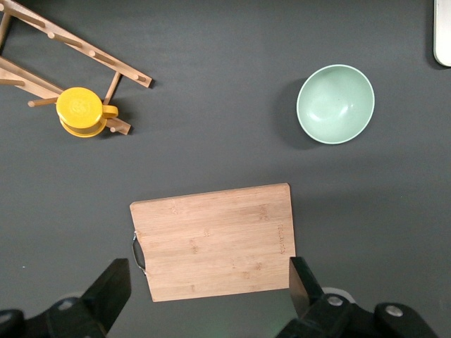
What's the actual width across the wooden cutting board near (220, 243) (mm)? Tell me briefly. The wooden cutting board near (220, 243) is roughly 324 mm across.
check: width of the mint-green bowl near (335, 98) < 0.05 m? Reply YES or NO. NO.
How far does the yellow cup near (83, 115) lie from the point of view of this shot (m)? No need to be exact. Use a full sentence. The yellow cup near (83, 115) has a depth from the camera of 0.44 m.
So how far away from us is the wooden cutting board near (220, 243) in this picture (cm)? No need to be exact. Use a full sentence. The z-distance from the camera to the wooden cutting board near (220, 243) is 58 cm.
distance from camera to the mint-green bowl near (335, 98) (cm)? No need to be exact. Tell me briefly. The mint-green bowl near (335, 98) sits 51 cm from the camera.
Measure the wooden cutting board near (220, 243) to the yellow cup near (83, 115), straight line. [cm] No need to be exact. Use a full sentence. The straight-line distance between the wooden cutting board near (220, 243) and the yellow cup near (83, 115) is 36 cm.
